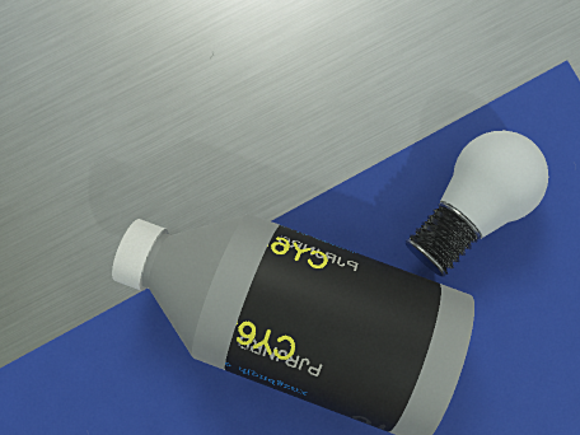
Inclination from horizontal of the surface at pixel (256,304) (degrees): 2 deg
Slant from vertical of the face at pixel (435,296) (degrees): 37 deg
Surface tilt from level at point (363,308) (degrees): 21 deg
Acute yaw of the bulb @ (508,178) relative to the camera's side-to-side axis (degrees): 47 deg
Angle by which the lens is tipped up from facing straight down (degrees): 7 deg
